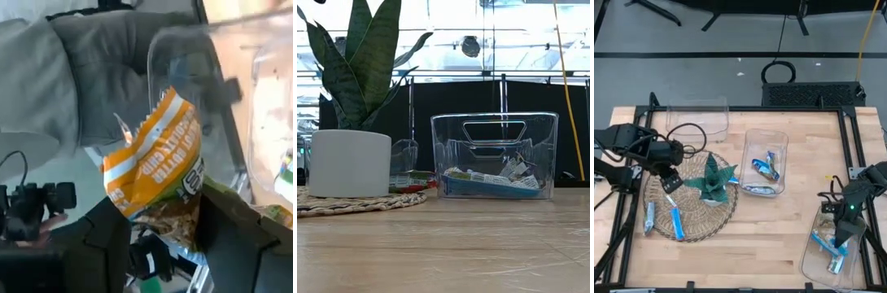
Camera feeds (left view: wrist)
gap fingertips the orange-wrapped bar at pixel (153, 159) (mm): 38
